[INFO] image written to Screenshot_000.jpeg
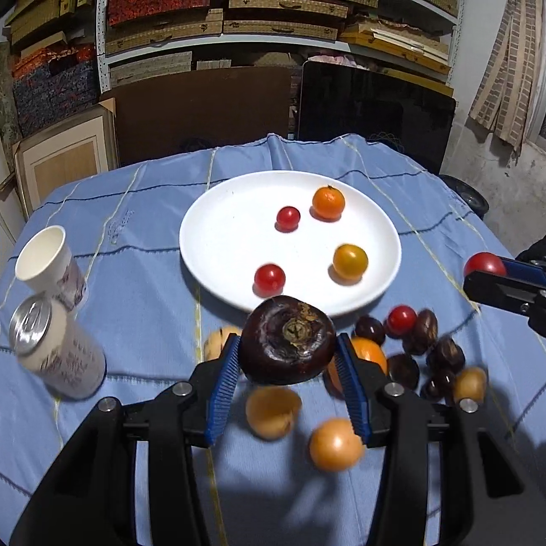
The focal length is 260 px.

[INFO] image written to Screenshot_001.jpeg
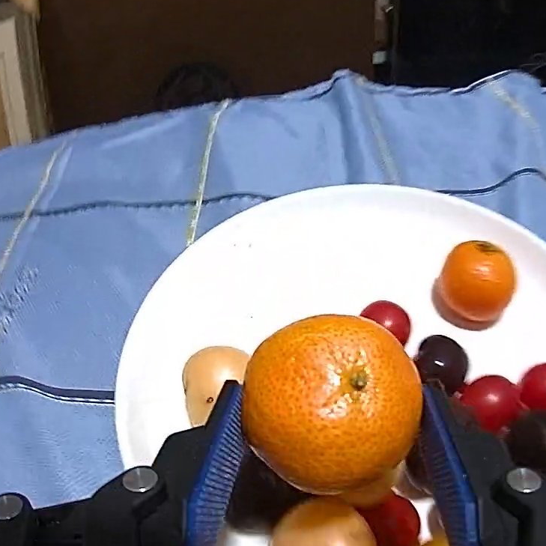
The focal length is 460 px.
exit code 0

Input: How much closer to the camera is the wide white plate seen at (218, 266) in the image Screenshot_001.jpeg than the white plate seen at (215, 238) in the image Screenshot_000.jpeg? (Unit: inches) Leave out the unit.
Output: 1.7
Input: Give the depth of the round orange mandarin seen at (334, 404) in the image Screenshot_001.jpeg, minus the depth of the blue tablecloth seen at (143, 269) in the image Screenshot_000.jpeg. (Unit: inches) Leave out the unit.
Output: -6.8
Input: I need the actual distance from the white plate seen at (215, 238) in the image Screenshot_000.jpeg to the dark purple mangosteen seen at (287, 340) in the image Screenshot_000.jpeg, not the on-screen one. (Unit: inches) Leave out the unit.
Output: 8.8
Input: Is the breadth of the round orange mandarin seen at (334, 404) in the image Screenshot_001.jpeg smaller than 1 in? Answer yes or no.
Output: no
